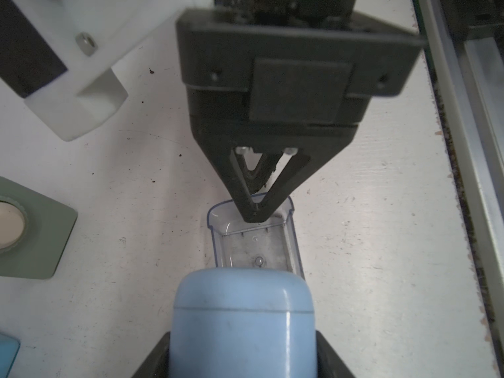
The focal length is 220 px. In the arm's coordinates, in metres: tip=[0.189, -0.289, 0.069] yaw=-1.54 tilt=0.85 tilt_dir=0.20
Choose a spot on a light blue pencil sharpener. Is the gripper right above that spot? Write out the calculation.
Light blue pencil sharpener: at (240, 299)
Going straight down, the gripper lands at: (230, 335)
Gap right in the picture ≈ 0.009 m
Gap up in the picture ≈ 0.013 m
Picture right, in the arm's axes = (cos(yaw), sin(yaw)) = (cos(-1.54), sin(-1.54)) = (0.031, -1.000)
Picture up, in the arm's axes = (-sin(yaw), cos(yaw)) = (1.000, 0.031)
Move = gap right · picture right + gap up · picture up = 0.009 · (0.031, -1.000) + 0.013 · (1.000, 0.031) = (0.013, -0.009) m
Goal = tip + move = (0.189, -0.289) + (0.013, -0.009) = (0.202, -0.298) m
Distance to move = √(0.013² + (-0.009)²) = 0.016 m
Lined up (within 0.02 m)? 0.016 < 0.02, so yes
